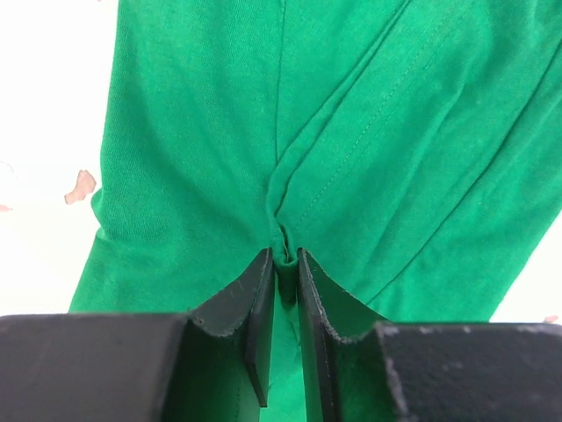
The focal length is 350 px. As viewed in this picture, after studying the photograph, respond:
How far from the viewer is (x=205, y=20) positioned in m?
0.136

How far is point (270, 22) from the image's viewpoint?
0.463ft

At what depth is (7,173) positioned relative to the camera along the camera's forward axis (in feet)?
0.500

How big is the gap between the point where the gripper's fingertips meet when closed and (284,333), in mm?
46

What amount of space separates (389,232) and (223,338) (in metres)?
0.138

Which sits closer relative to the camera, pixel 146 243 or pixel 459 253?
pixel 146 243

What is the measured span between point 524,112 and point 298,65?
0.108 metres

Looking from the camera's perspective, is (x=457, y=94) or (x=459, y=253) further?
(x=459, y=253)

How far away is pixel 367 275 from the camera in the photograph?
0.172 metres

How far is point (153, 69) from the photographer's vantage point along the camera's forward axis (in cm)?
14.2

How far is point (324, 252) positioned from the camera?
16.7 cm

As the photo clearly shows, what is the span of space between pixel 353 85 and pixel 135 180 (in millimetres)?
102

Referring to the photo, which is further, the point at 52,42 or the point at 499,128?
the point at 499,128

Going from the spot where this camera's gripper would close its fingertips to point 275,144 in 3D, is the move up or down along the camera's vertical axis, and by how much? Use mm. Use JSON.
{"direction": "up", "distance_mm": 50}

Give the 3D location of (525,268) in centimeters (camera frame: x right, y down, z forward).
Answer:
(13.1, 2.9, 18.8)

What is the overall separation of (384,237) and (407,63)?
7.9 centimetres

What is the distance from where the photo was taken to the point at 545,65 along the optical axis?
15.5 centimetres

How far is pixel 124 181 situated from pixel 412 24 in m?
0.138

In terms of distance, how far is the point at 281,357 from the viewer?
178 millimetres

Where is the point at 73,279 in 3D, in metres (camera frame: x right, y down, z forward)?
(-0.106, 0.031, 0.168)

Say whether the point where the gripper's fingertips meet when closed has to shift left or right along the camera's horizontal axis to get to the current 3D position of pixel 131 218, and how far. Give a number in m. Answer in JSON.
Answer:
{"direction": "left", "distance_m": 0.066}

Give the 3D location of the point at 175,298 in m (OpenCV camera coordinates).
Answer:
(-0.056, 0.040, 0.170)

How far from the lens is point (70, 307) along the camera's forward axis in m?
0.170

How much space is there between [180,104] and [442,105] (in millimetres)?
115

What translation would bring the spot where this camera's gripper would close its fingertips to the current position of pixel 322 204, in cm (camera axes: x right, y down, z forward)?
(1.7, -2.3, 1.1)
